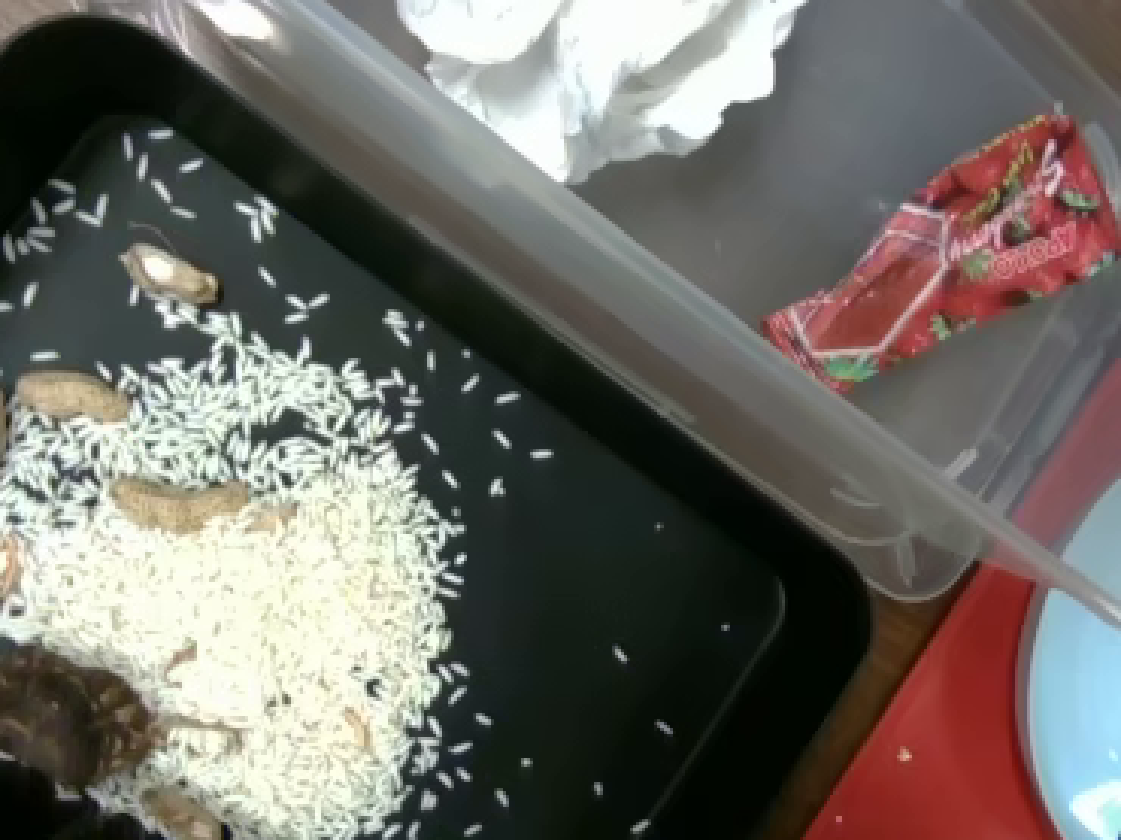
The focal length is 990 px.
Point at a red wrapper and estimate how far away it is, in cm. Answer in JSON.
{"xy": [1004, 231], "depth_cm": 31.9}
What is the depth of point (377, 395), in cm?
28.5
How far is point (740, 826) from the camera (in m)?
0.293
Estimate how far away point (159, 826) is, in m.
0.277
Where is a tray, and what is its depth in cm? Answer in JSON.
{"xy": [640, 562], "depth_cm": 31.2}
